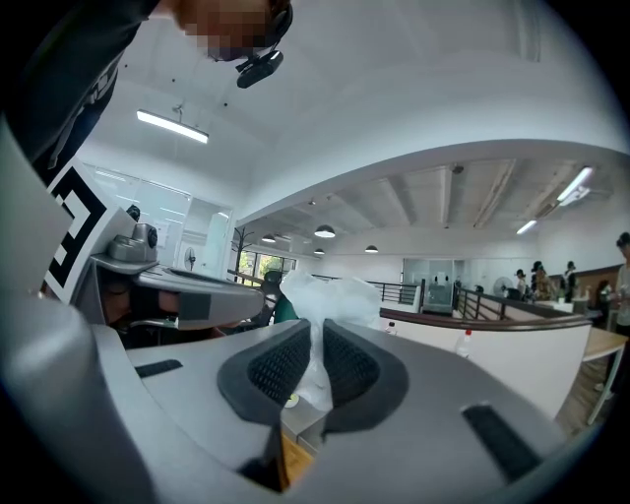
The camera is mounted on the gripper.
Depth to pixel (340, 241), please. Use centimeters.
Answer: 698 centimeters.
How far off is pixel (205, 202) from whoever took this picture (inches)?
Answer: 105 inches.
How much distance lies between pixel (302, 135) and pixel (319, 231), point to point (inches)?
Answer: 82 inches.
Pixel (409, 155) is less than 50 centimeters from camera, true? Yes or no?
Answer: No.
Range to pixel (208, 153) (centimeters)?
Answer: 256 centimeters.
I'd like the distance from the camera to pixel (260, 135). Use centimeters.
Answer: 243 centimeters.
